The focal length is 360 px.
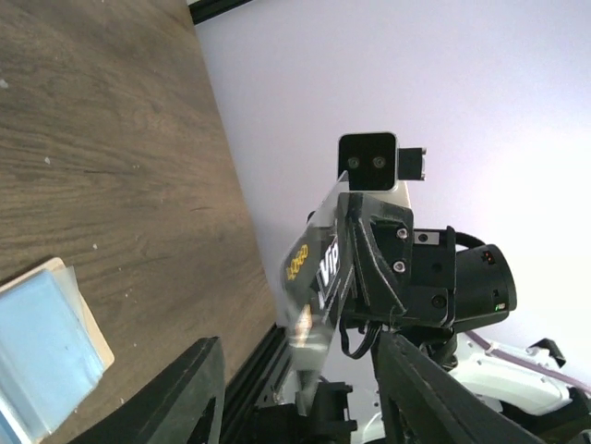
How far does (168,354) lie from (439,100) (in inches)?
25.97

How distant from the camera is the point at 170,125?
0.544m

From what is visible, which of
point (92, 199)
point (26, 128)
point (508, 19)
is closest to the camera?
point (26, 128)

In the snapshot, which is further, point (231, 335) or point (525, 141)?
point (525, 141)

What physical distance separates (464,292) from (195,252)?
1.192 ft

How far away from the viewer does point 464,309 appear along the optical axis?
281mm

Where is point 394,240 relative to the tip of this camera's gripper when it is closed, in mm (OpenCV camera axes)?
(56, -25, 119)

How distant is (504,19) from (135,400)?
0.854 metres

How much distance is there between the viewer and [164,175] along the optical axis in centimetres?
49.3

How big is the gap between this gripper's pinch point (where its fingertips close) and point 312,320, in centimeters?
1.7

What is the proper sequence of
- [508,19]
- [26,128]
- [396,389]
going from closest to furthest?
[396,389]
[26,128]
[508,19]

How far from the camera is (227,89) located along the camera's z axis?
0.807 meters

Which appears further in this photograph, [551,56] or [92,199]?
[551,56]

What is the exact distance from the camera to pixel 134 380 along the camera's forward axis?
0.342m

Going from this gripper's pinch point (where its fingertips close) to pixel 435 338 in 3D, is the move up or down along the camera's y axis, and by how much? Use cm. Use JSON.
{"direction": "down", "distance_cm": 6.5}

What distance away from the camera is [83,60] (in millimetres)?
393

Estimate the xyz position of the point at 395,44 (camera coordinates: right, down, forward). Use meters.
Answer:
(0.196, -0.365, 0.729)

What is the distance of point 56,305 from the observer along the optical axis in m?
0.273

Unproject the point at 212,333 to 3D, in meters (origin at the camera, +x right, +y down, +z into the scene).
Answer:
(-0.120, 0.150, 0.501)

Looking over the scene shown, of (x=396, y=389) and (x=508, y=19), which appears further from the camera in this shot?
(x=508, y=19)

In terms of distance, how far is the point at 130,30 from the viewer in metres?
0.506

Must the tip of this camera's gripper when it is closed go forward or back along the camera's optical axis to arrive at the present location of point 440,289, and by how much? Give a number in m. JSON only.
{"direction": "forward", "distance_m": 0.116}

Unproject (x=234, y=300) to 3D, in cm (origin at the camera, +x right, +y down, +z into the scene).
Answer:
(-10.7, 12.2, 59.2)

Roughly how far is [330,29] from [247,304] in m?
0.584

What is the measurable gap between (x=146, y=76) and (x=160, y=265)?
0.915 feet

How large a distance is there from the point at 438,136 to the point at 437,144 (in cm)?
1.7

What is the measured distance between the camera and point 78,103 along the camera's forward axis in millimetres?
369
